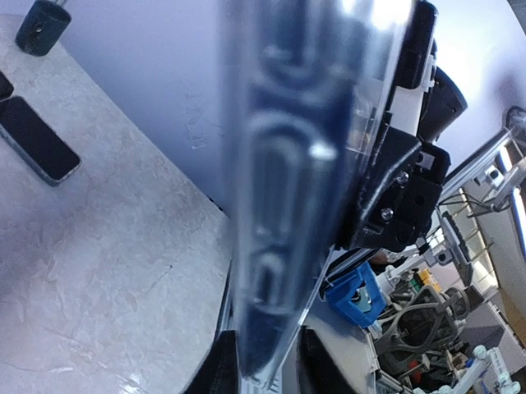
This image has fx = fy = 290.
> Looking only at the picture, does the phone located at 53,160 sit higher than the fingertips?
yes
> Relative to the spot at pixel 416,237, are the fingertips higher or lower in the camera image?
lower
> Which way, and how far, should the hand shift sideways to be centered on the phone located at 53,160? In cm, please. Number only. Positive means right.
-26.5
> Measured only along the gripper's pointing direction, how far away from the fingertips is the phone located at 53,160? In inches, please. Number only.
9.0
